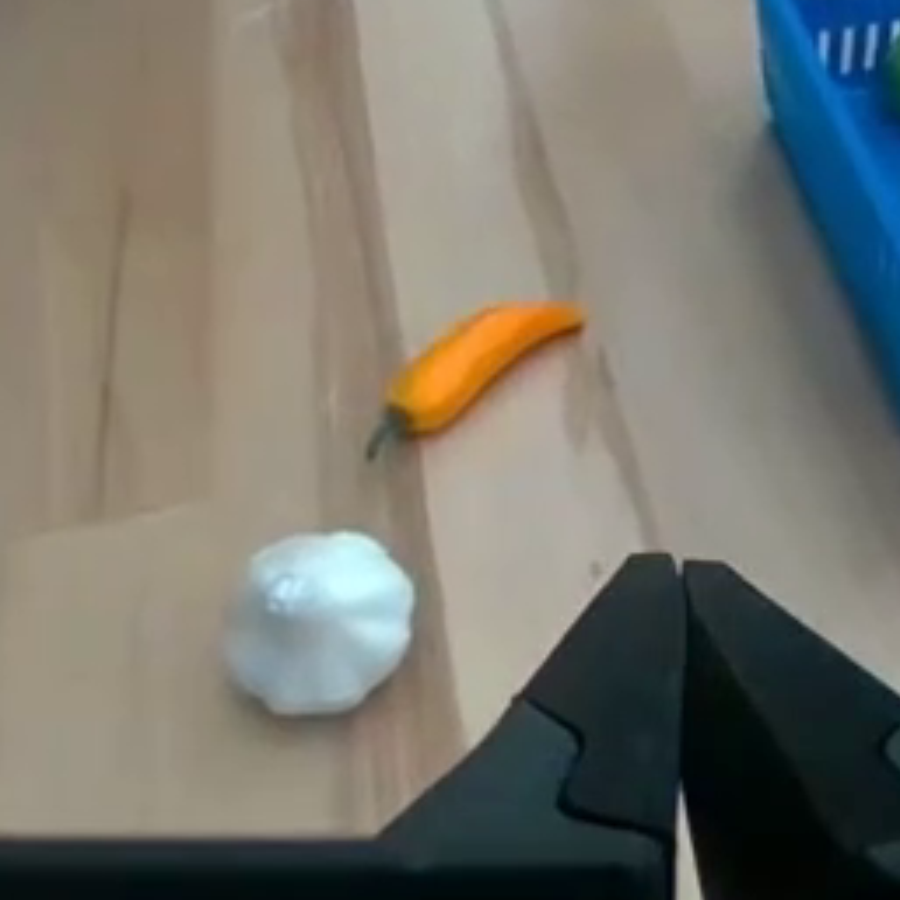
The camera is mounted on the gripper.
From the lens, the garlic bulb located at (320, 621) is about 8 inches away.
